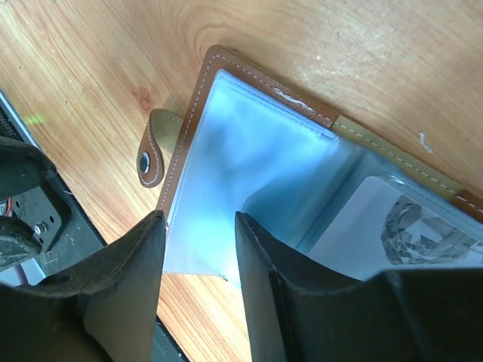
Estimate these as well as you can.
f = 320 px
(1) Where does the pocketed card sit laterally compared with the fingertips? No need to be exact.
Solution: right: 7 cm
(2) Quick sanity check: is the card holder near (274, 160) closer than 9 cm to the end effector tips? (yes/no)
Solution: yes
